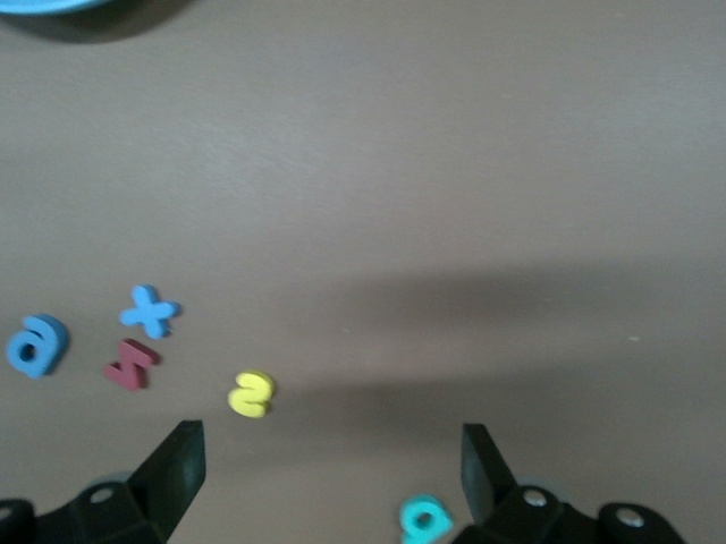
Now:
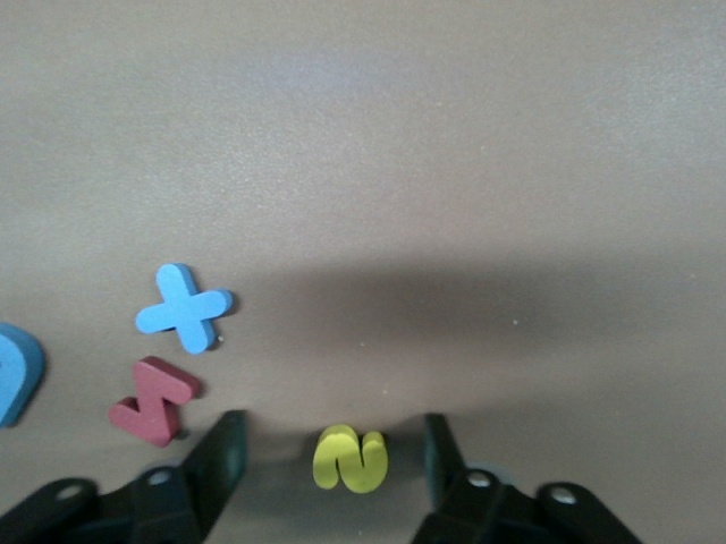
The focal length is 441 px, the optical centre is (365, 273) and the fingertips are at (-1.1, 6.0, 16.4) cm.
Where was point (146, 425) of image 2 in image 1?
[125, 379]
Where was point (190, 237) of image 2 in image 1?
[153, 268]
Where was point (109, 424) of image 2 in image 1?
[104, 377]
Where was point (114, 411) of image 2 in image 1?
[107, 370]
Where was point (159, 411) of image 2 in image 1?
[133, 372]
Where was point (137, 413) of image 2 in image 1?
[120, 371]
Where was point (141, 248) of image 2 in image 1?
[123, 273]
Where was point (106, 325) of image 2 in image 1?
[102, 318]
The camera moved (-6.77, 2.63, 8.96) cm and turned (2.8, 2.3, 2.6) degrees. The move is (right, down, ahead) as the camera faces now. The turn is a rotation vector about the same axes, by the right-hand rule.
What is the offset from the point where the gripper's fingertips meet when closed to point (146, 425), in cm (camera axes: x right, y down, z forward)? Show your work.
Same point in image 1: (125, 379)
Lens distortion: small
Without the rotation = (125, 379) rotated by (-2.8, -2.3, -2.6) degrees = (104, 416)
Shift in x = 104 - 146 = -42 px
Pixels from centre = 104 - 365 = -261 px
Depth = (focal length * move right - pixels from centre * move ahead) / shift = (441 * (-6.77) - (-261) * 8.96) / (-42) = (-2985.57 - (-2338.56)) / (-42) = -647.01 / (-42) = 15.4 cm
Right of the camera = (x - centre x) * depth / focal length = (146 - 365) * 15.4 / 441 = -7.6 cm
Down from the camera = (y - centre y) * depth / focal length = (425 - 273) * 15.4 / 441 = 5.3 cm
From the fingertips = (right, down, depth) - fingertips = (-7.6, 5.3, 15.4) - (-1.1, 6.0, 16.4) = (-6.5, -0.7, -1.0) cm
Is that point where the fingertips would close? no
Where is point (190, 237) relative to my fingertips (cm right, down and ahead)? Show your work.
Same point in image 1: (153, 268)
Lens distortion: small
Without the rotation = (153, 268) rotated by (-2.8, -2.3, -2.6) degrees = (131, 300)
Shift in y = 300 - 237 = 63 px
Pixels from centre = 300 - 273 = 27 px
Depth = (focal length * move down - pixels from centre * move ahead) / shift = (441 * 2.63 - 27 * 8.96) / 63 = (1159.83 - 241.92) / 63 = 917.91 / 63 = 14.6 cm
Right of the camera = (x - centre x) * depth / focal length = (190 - 365) * 14.6 / 441 = -5.8 cm
Down from the camera = (y - centre y) * depth / focal length = (237 - 273) * 14.6 / 441 = -1.2 cm
From the fingertips = (right, down, depth) - fingertips = (-5.8, -1.2, 14.6) - (-1.1, 6.0, 16.4) = (-4.7, -7.2, -1.8) cm
Is that point where the fingertips would close? no
